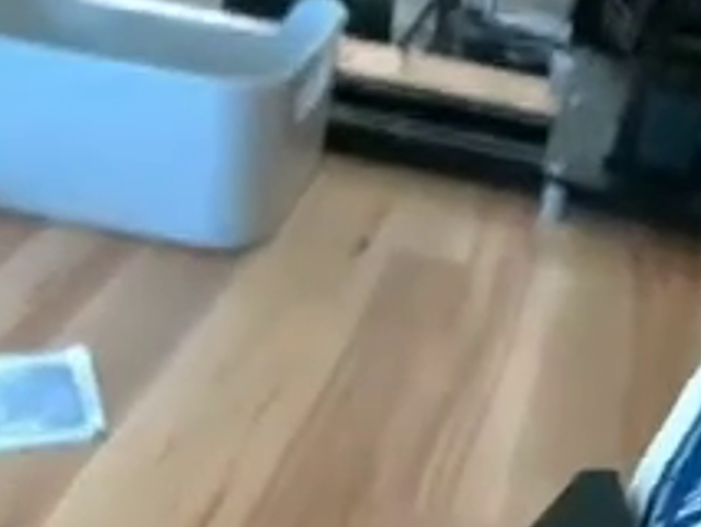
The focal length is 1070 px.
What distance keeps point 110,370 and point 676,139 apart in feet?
0.993

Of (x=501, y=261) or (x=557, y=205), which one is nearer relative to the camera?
(x=501, y=261)

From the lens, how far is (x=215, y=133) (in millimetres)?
458

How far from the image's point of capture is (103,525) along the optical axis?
34.1 cm

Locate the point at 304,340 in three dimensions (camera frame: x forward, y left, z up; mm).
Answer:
(437, 17, -31)

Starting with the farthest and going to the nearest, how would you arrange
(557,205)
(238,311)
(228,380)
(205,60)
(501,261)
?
(205,60)
(557,205)
(501,261)
(238,311)
(228,380)

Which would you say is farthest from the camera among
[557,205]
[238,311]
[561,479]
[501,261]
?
[557,205]

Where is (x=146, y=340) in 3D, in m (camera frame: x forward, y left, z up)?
(0.430, 0.076, -0.031)

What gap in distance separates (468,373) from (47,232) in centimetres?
19.7

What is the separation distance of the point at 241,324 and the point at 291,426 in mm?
68

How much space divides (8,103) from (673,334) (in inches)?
11.67

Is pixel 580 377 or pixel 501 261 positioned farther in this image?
pixel 501 261

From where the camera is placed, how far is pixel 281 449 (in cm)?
37.7

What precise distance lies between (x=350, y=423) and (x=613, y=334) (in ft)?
0.439

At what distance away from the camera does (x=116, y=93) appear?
46.0cm

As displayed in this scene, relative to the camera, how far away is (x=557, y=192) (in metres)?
0.550

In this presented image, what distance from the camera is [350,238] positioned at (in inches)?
20.18

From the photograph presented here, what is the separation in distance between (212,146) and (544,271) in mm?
160

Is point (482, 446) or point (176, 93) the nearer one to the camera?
point (482, 446)

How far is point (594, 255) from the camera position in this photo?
51.9 centimetres

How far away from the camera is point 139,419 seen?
1.270 ft

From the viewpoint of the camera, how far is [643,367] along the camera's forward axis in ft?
1.431

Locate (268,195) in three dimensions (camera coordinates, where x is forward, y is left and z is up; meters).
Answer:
(0.492, 0.034, 0.029)
